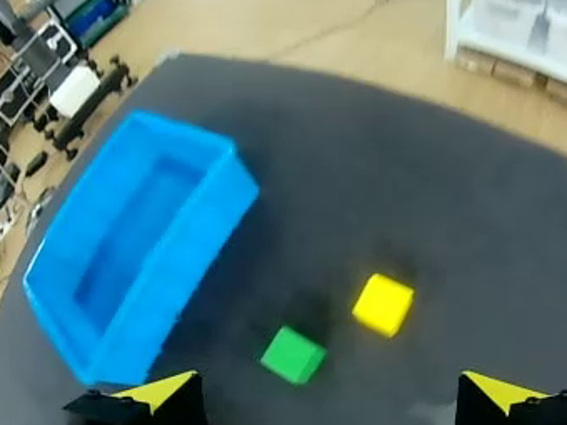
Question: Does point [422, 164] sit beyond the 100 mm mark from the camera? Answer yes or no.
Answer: Yes

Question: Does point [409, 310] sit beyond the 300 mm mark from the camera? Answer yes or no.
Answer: No

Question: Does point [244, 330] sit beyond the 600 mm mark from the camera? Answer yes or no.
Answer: No

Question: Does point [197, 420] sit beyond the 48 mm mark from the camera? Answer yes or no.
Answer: Yes

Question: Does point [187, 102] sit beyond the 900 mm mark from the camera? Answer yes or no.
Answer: No

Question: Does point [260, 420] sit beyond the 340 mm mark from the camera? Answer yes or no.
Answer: No

